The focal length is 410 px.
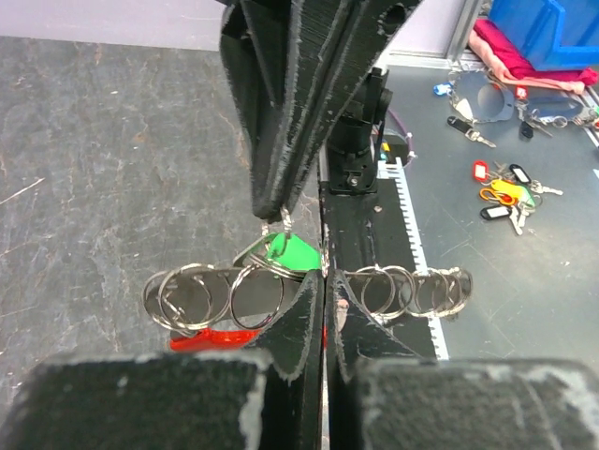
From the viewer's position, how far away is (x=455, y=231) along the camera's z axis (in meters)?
0.54

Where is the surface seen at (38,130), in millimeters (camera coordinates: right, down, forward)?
(-379, -138, 618)

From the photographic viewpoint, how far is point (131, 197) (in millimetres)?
551

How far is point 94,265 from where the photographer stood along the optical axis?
1.588 feet

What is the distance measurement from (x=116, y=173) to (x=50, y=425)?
596 millimetres

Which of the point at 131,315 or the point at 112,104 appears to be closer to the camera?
the point at 131,315

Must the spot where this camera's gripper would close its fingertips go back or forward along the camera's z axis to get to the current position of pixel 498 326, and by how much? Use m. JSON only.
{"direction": "forward", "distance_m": 0.309}

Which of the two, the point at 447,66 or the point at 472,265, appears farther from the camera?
the point at 447,66

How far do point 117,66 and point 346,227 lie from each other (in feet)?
1.68

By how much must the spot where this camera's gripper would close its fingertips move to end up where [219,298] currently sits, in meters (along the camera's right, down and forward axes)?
(-0.042, 0.011, 0.019)

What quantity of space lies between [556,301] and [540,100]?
1.499 feet

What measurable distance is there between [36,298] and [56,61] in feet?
1.55

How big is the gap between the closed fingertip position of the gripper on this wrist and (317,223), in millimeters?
393

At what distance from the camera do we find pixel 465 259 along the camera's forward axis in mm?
516

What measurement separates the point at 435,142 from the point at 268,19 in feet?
1.85

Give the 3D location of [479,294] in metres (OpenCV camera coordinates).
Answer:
(0.223, 0.086, 0.483)

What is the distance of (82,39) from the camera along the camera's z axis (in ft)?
2.62

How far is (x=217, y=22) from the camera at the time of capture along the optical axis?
2.542 ft

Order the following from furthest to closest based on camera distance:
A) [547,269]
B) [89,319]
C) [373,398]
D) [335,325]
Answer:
[547,269], [89,319], [335,325], [373,398]

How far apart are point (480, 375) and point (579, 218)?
2.217 ft

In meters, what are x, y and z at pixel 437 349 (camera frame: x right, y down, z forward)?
(0.154, 0.138, 0.439)

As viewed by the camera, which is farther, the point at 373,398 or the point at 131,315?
the point at 131,315

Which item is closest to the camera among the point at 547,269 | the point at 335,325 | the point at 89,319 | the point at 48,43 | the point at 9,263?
the point at 335,325

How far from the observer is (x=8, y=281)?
467mm

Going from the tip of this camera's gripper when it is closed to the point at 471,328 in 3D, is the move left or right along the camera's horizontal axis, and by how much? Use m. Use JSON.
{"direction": "right", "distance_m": 0.191}

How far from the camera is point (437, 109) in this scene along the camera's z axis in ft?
2.35

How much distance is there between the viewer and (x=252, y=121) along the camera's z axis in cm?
16.3
